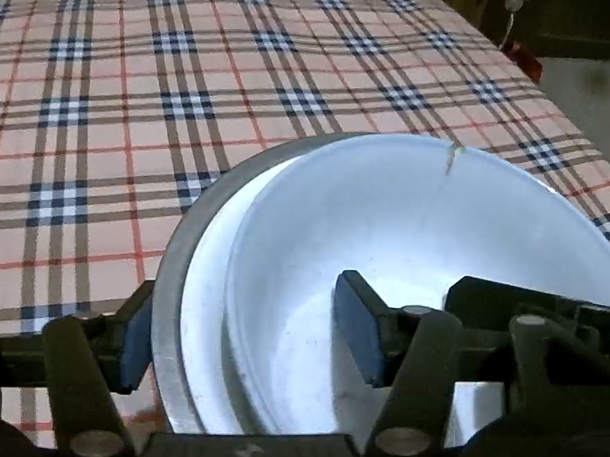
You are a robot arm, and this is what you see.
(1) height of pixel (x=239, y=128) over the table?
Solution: 0.000 m.
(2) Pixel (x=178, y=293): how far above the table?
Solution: 0.145 m.
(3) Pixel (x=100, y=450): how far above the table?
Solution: 0.176 m.
